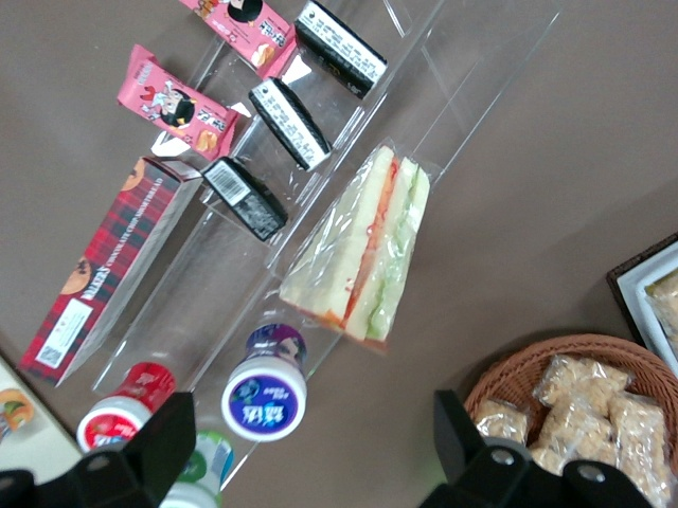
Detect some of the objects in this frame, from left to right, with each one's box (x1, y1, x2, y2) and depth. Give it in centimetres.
1. red plaid cookie box: [19, 158, 201, 385]; 35.2 cm
2. clear acrylic display stand: [94, 0, 559, 485]; 44.4 cm
3. pink snack package: [118, 44, 239, 160]; 38.4 cm
4. pink snack package: [180, 0, 296, 78]; 36.5 cm
5. black snack package: [202, 157, 288, 241]; 32.6 cm
6. black snack package: [249, 78, 332, 170]; 30.9 cm
7. wrapped sandwich: [280, 145, 430, 348]; 23.8 cm
8. black snack package: [295, 0, 388, 98]; 30.0 cm
9. brown wicker basket: [465, 334, 678, 473]; 49.4 cm

